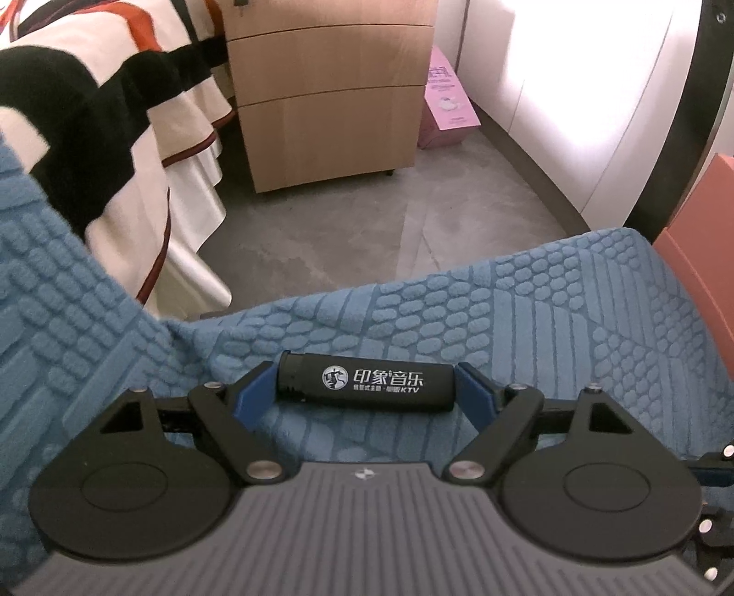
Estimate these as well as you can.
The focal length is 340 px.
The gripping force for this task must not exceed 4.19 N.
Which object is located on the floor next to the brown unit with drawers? A pink box is on the floor next to the brown unit with drawers.
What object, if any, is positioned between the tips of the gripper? A black lighter with white lettering.
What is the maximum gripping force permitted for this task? The maximum permitted gripping force is 4.19 N.
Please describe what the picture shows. The picture shows a gripper with a black lighter between its tips above a blue quilted cover, with a brown drawer unit, a pink box and a patterned fabric in the background.
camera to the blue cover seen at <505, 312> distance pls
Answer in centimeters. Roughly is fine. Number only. 19
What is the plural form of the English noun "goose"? The plural form of "goose" is "geese".
